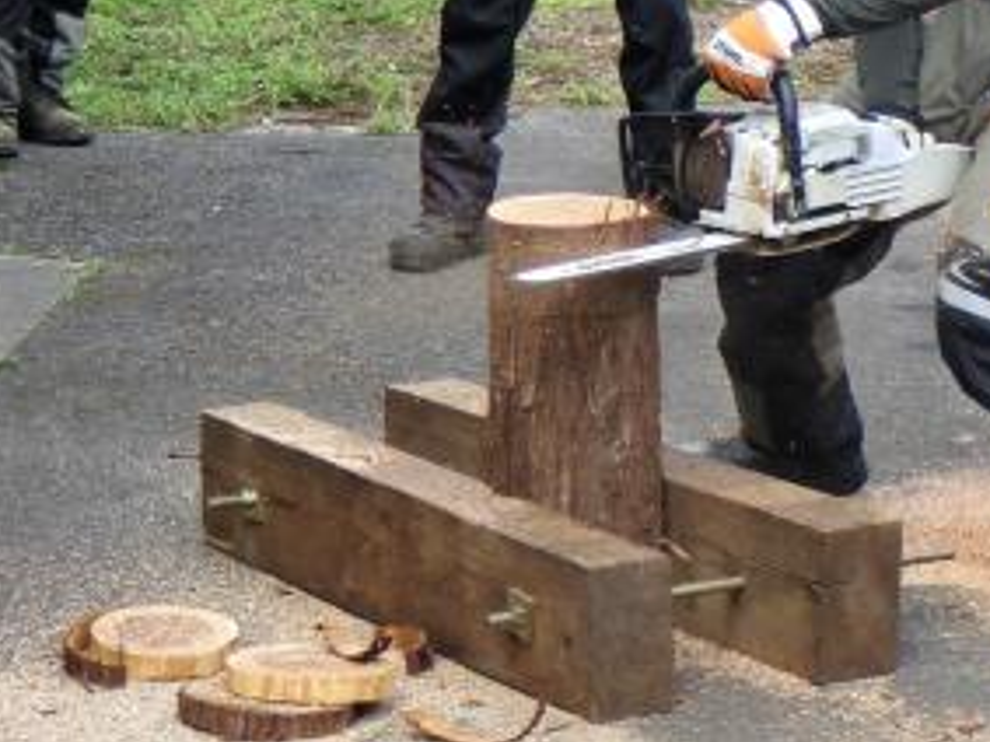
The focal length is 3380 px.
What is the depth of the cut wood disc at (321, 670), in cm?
507.4
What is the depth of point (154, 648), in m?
5.305
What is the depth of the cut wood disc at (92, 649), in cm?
528.5
